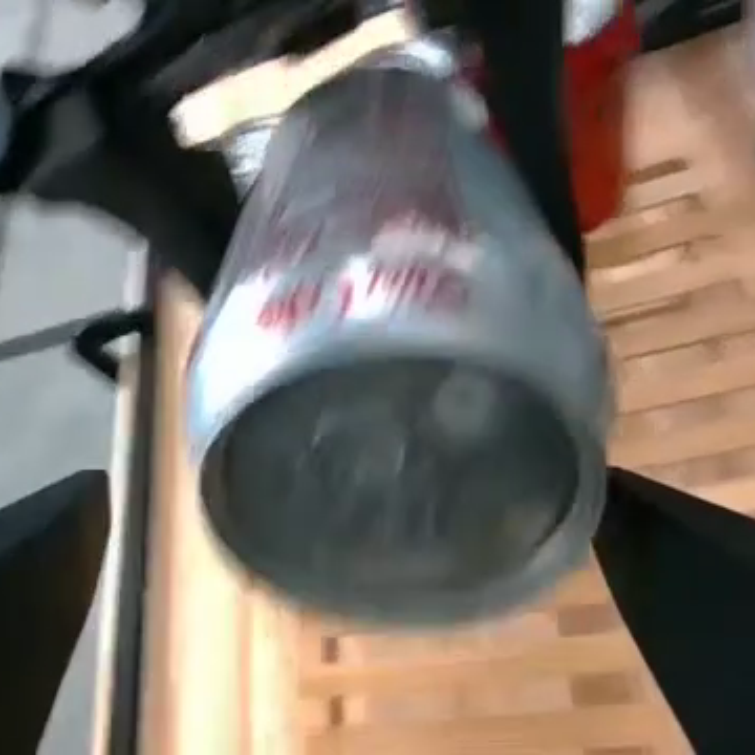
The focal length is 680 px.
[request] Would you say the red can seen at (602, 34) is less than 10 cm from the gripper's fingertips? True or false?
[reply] False
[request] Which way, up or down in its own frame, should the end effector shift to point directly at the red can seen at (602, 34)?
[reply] Up
